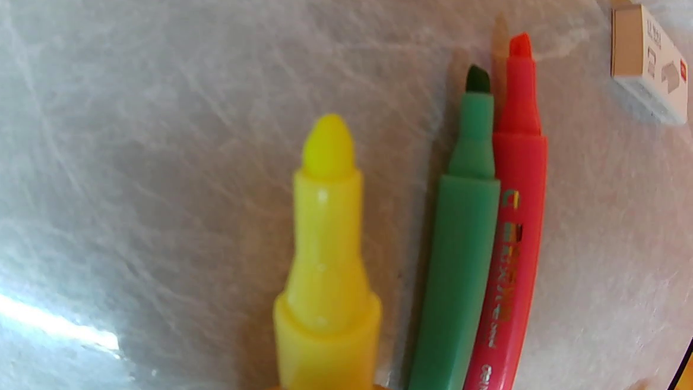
Quick one: down or up in the image to get the gripper clear of the uncapped yellow pen at (328, 244)? Answer in JSON.
Answer: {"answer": "down"}
Camera-relative depth: does the green pen at (464, 232) move closer or farther to get to the uncapped yellow pen at (328, 244)? Answer in JSON.
Answer: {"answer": "closer"}
So in this frame, is the red pen at (515, 232) off to the left or the right of the gripper? Answer in JSON.
Answer: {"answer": "right"}
